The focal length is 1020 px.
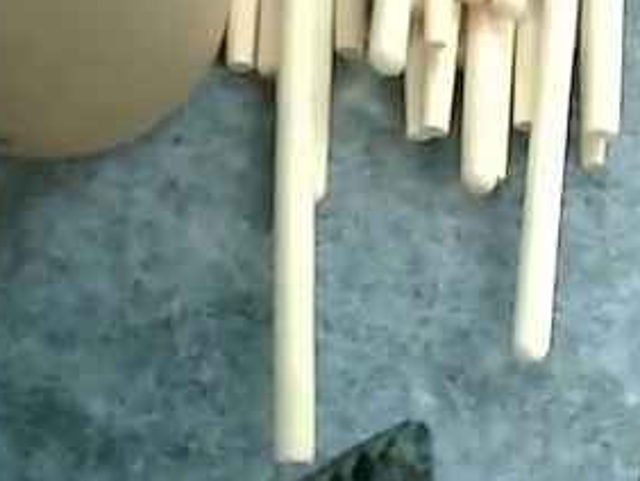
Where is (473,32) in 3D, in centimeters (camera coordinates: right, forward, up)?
(2.3, 15.5, 3.2)

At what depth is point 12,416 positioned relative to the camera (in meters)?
0.148

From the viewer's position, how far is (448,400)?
15.3cm

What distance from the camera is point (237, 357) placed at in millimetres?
152

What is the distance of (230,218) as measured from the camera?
6.12 inches

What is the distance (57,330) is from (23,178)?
0.072 ft

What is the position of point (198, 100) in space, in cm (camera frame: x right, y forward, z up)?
(-1.8, 15.8, 2.1)

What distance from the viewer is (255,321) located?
0.153 m

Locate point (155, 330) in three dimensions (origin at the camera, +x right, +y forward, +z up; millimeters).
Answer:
(-23, 152, -13)

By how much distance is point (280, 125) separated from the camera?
5.97 inches

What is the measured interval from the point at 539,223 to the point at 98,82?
0.216 feet

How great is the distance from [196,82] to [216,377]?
0.142ft

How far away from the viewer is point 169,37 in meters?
0.128

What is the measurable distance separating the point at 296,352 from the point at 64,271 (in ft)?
0.115

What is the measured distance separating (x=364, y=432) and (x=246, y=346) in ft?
0.070

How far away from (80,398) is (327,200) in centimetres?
4.4

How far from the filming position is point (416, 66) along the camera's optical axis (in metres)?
0.155

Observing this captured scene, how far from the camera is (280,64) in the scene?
0.504 ft
